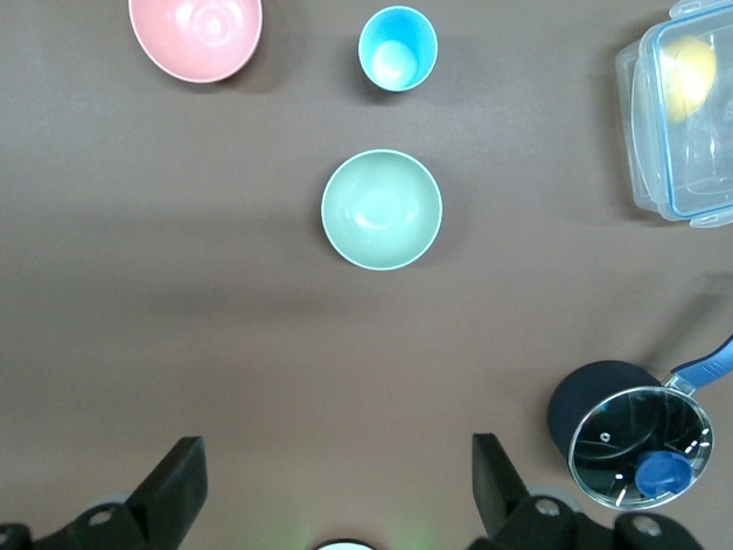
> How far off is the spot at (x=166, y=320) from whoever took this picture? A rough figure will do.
approx. 23 in
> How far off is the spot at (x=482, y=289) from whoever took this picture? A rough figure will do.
approx. 23 in
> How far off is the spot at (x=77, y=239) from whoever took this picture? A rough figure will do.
approx. 22 in
